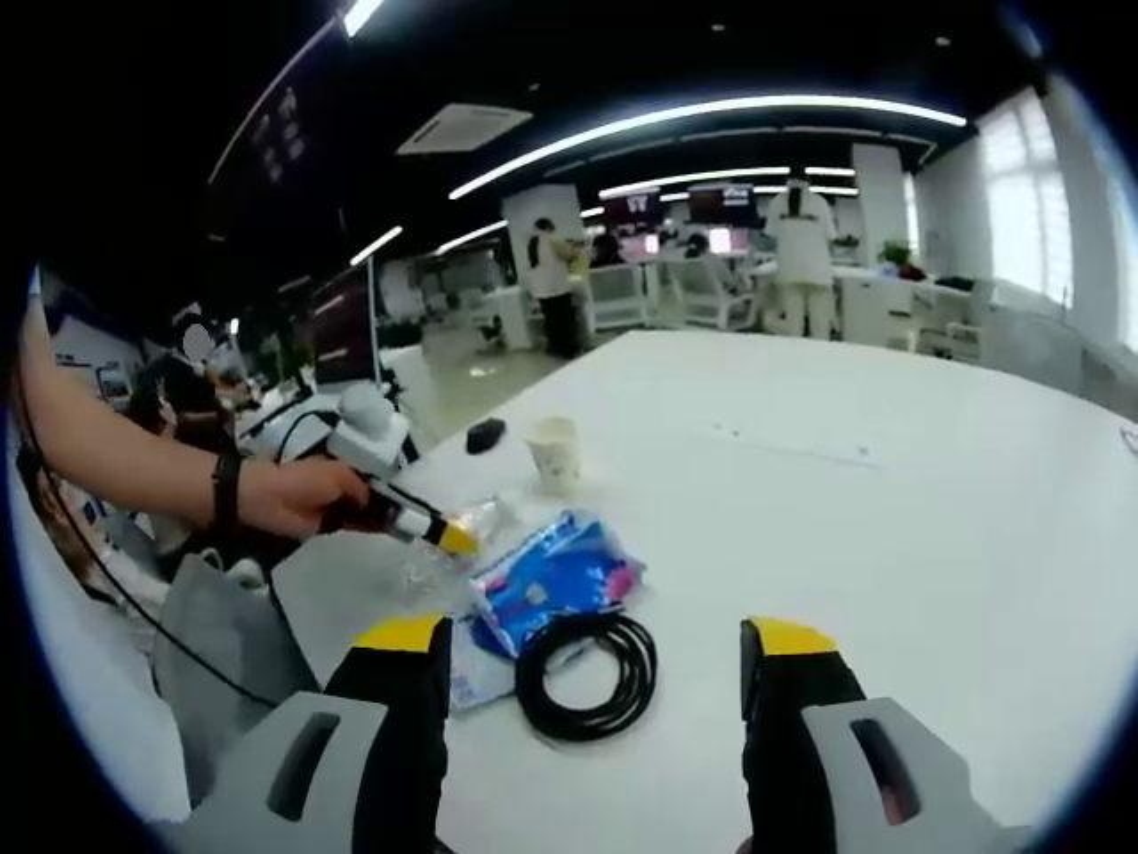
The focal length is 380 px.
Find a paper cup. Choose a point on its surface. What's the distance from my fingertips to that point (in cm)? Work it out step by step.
Where the fingertips would meet: pixel (618, 597), depth ≈ 12.8 cm
Paper cup: pixel (552, 440), depth ≈ 49.6 cm
Ahead = object depth - fingertip depth = 49.6 - 12.8 = 36.8 cm
Right of the fingertips ≈ -5.8 cm
Down from the fingertips ≈ -6.1 cm
Distance = √(ahead² + right² + down²) = √(36.8² + (-5.8)² + (-6.1)²) = 37.8 cm
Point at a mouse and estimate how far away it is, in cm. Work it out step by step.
Position in the image: (488, 431)
Edge pixels: (466, 445), (504, 426)
Apparent size = √((504 - 466)² + (445 - 426)²) = 42 px
Actual size ≈ 7.7 cm
Depth = focal length · actual size / apparent size = 380 · 7.7 / 42 = 69.7 cm
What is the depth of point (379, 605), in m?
0.36
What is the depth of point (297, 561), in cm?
44.5
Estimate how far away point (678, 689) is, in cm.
23.8
